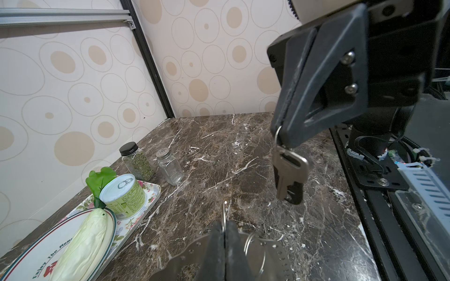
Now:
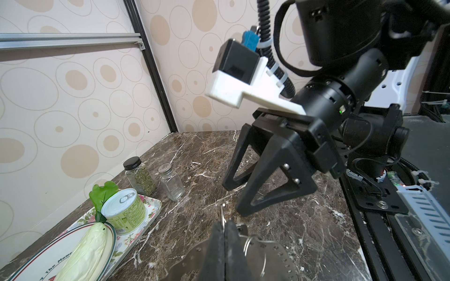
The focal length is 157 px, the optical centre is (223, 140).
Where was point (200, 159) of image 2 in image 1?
[199, 144]
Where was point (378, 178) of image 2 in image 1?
[379, 157]
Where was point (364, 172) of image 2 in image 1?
[366, 150]
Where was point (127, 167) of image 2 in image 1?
[123, 153]
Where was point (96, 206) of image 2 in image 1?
[94, 192]
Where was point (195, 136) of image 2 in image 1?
[192, 121]
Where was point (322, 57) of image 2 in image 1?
moved
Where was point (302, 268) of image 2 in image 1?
[303, 245]
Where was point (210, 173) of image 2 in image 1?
[209, 157]
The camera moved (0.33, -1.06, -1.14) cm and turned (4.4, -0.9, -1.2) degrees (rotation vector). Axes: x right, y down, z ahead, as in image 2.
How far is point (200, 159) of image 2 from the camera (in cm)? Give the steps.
Same point in image 1: (199, 144)
Lens distortion: small
Without the rotation = (199, 144) rotated by (-4.4, 0.9, 1.2) degrees = (201, 156)
Disparity in y = 156 - 159 = -3 px, too small to triangulate
Depth by eye ≈ 55.8 cm
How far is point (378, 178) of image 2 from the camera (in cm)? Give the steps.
Same point in image 1: (379, 157)
Lens distortion: small
Without the rotation = (379, 157) rotated by (-4.4, 0.9, 1.2) degrees = (385, 173)
Disparity in x = 385 - 378 = 7 px, too small to triangulate
Depth by eye ≈ 32.2 cm
